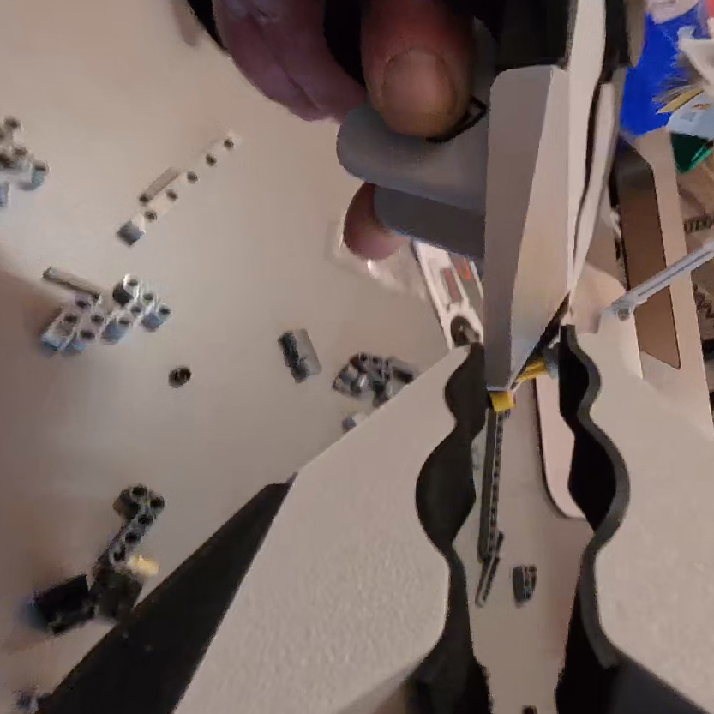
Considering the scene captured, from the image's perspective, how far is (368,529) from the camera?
0.282 ft

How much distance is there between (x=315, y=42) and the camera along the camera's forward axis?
0.196 m

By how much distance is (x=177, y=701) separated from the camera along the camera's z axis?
6.9 centimetres

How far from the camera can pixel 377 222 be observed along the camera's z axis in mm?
198

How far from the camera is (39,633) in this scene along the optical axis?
10.61 inches

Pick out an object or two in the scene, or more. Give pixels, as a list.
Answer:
- thin dark grey beam (492,486)

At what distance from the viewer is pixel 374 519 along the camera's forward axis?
0.087 meters

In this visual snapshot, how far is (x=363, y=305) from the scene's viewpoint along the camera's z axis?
0.413 metres
